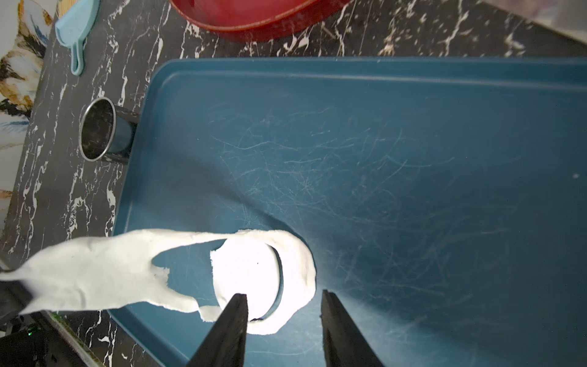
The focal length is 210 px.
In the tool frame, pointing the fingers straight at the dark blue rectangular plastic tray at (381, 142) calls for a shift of 0.065 m to the right and 0.049 m up.
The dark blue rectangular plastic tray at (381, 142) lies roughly 0.112 m from the fingertips.
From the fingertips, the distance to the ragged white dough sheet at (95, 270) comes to 0.110 m.
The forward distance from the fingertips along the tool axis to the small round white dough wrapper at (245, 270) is 0.058 m.
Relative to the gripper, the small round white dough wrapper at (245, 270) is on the left.
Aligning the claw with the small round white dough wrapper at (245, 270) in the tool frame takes 0.033 m to the left and 0.044 m down.
